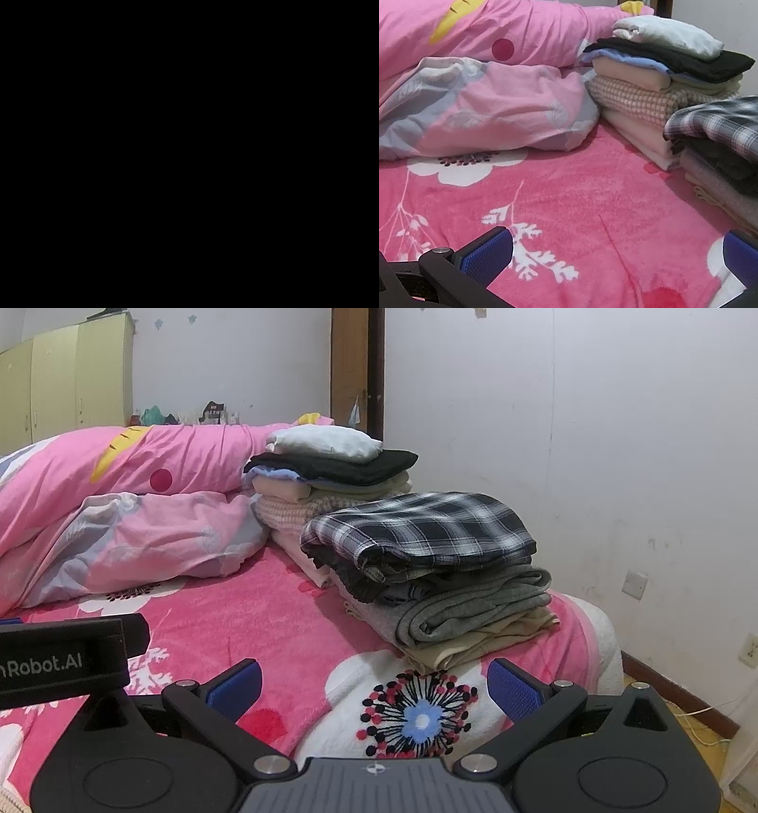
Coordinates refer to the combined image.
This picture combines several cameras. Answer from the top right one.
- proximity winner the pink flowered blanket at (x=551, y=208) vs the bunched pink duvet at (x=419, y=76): the pink flowered blanket
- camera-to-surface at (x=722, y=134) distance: 0.362 m
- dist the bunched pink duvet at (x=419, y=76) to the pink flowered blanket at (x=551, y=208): 0.356 m
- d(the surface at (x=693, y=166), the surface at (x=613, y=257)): 0.203 m
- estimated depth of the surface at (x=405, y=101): 0.568 m
